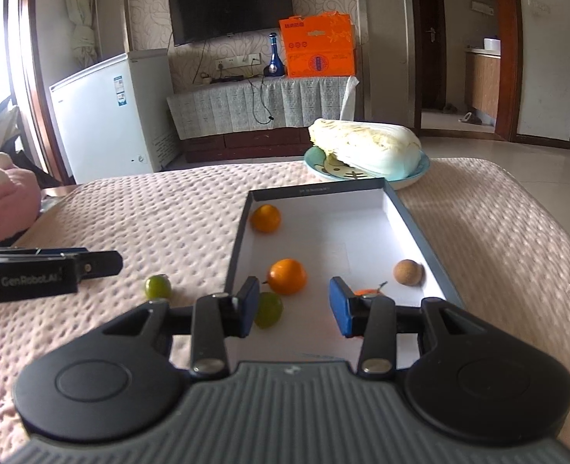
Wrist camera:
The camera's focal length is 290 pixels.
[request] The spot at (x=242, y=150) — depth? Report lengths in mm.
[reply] ~1773 millimeters.
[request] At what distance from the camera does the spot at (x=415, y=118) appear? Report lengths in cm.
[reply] ~185.8 centimeters.
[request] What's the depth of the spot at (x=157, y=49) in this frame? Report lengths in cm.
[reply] ~156.4 centimeters.
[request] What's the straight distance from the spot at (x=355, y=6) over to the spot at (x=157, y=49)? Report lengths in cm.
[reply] ~141.5 centimeters.
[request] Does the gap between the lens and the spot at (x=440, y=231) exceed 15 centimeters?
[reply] Yep.
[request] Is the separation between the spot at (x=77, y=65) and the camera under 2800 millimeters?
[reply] Yep.
